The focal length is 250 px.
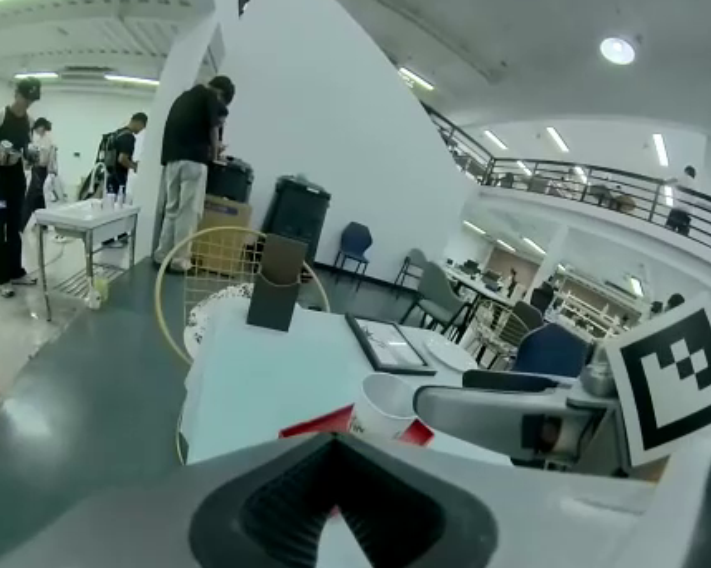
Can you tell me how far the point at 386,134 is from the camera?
3.11m

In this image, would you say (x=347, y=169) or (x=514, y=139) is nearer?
(x=347, y=169)

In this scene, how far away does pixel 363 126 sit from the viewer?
296.4cm

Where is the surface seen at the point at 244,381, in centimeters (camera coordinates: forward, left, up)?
(29.3, 14.5, -12.8)

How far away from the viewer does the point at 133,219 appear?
1518 mm

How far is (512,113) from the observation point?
4.01 m

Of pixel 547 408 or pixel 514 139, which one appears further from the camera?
pixel 514 139

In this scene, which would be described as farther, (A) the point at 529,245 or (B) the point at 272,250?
(A) the point at 529,245

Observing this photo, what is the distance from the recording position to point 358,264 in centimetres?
349.0

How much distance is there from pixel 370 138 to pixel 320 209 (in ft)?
4.48

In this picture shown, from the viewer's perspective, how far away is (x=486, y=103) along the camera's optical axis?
432.8 centimetres

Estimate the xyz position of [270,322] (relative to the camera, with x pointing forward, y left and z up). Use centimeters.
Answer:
(43.4, 15.3, -6.8)

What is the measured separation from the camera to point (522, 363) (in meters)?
1.29

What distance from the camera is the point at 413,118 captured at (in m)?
3.17

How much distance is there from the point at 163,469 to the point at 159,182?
2166mm

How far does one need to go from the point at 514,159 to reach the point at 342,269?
14.923ft

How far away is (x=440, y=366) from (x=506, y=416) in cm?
45.8

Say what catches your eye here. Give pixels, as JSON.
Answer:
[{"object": "cup", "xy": [383, 409]}]
